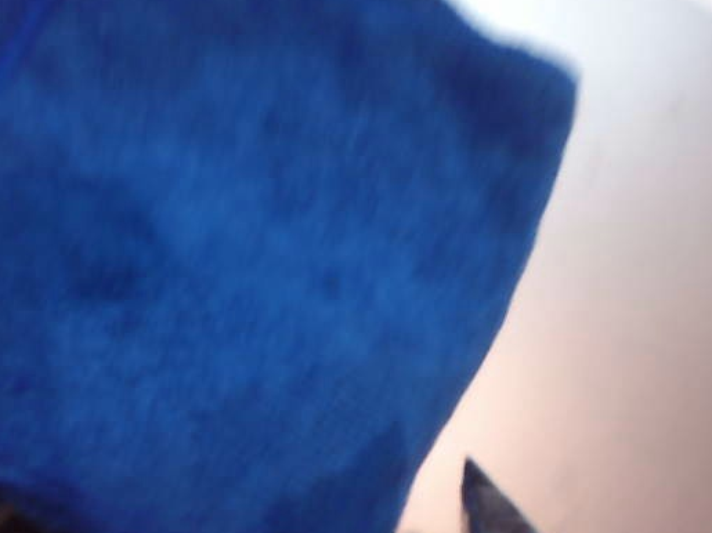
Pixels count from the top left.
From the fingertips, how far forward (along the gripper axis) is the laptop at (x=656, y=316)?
That'd be 77 millimetres.
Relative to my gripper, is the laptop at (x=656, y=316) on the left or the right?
Right, no doubt.
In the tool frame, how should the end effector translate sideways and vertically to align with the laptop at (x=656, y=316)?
Move the gripper 97 millimetres right and 24 millimetres down.
